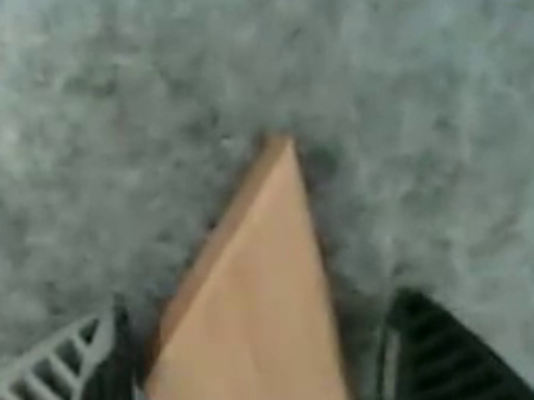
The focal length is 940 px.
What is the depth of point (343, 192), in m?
0.114
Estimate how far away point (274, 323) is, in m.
0.113
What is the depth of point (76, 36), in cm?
10.4
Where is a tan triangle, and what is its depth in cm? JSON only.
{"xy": [249, 361], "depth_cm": 11.4}
